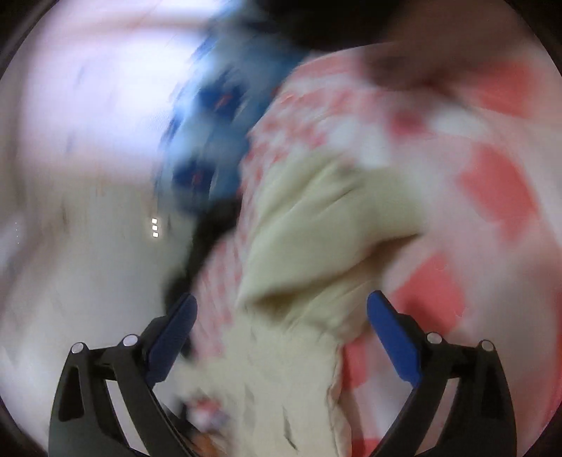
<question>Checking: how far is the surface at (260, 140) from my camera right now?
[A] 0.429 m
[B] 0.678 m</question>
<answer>[B]</answer>
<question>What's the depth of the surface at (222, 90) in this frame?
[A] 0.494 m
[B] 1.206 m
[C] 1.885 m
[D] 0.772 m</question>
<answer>[D]</answer>
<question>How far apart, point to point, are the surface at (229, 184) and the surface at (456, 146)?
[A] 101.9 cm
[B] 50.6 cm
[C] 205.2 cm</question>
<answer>[A]</answer>
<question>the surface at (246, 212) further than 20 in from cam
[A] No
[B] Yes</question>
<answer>[B]</answer>
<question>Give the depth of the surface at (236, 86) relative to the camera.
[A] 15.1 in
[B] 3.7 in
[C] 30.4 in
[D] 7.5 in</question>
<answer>[C]</answer>
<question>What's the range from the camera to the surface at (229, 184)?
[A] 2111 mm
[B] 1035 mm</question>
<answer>[B]</answer>
